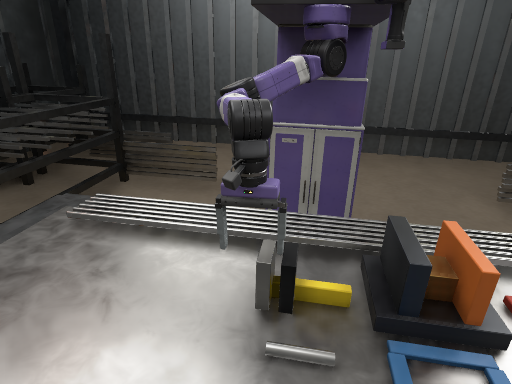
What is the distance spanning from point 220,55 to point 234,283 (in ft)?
14.828

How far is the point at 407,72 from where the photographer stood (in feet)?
14.280

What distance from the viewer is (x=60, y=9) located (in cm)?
417.6

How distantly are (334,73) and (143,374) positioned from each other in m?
0.985

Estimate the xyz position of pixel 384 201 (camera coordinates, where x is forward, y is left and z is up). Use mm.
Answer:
(3182, -1260, -93)

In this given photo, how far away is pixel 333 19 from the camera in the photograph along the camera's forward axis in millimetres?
989

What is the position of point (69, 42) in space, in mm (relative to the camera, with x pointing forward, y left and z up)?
(4374, 2513, 2015)

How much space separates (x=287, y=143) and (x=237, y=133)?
3.981 ft

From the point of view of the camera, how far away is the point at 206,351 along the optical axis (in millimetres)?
590

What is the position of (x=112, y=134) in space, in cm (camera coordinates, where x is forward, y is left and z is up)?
(321.6, 142.2, 57.0)

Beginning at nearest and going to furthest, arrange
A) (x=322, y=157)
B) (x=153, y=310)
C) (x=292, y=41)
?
(x=153, y=310) → (x=292, y=41) → (x=322, y=157)

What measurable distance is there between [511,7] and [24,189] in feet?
19.231

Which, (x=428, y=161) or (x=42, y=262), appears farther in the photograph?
(x=428, y=161)

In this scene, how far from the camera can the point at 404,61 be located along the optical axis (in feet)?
14.143

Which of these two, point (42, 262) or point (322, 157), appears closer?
point (42, 262)

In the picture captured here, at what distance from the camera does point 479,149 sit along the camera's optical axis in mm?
4495

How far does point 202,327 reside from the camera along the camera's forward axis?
25.26 inches

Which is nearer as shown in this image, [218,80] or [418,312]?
[418,312]

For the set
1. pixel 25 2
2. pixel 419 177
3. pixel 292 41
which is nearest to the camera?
pixel 292 41

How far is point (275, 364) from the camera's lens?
568 millimetres

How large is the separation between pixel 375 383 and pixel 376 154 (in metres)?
4.595

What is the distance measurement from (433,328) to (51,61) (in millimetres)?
5724

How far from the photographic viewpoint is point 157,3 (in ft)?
15.037
